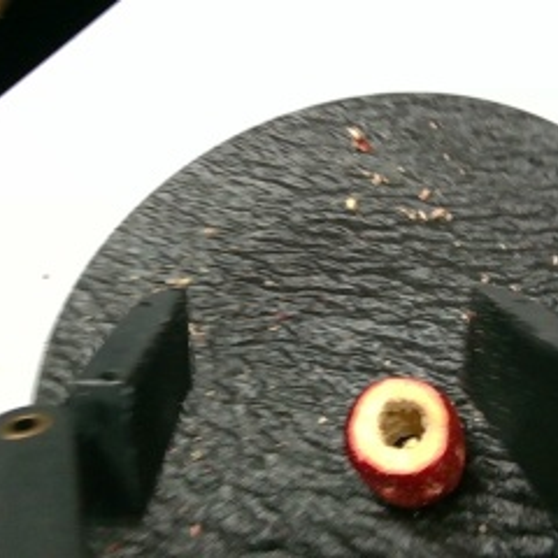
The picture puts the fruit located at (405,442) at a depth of 13 cm.
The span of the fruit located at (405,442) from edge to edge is 3 cm.
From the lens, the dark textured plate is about 18 cm away.
